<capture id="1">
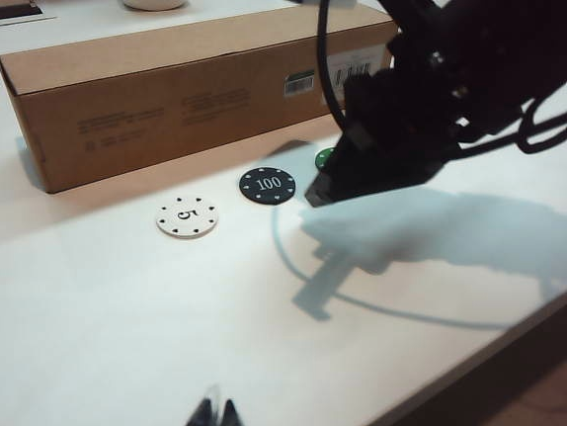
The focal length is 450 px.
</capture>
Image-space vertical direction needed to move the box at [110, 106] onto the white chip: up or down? down
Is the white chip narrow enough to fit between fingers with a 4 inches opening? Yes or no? yes
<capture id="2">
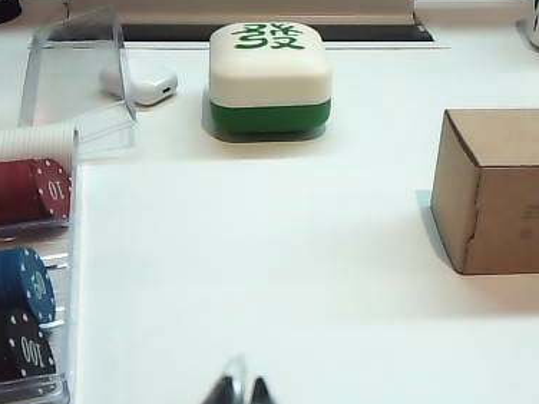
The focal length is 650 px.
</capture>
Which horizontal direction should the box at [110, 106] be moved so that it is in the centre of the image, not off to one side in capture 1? right
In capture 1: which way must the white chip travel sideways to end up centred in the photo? right
